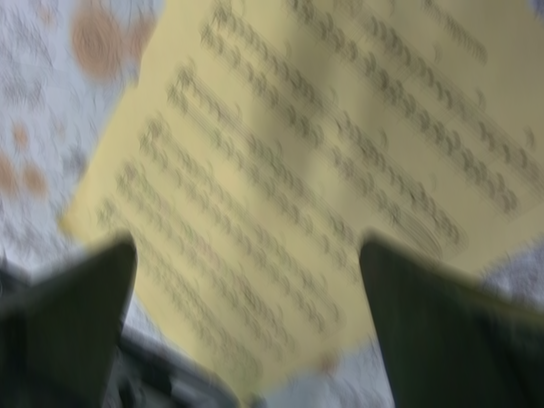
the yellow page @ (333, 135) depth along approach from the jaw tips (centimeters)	6.7
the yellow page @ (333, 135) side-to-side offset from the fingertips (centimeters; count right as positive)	4.3
